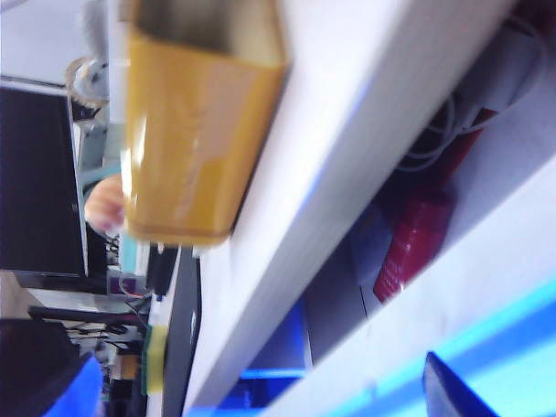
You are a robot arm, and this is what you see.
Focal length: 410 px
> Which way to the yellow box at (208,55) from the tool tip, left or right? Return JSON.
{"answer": "left"}
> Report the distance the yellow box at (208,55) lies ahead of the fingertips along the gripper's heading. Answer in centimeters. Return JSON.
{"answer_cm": 8.3}
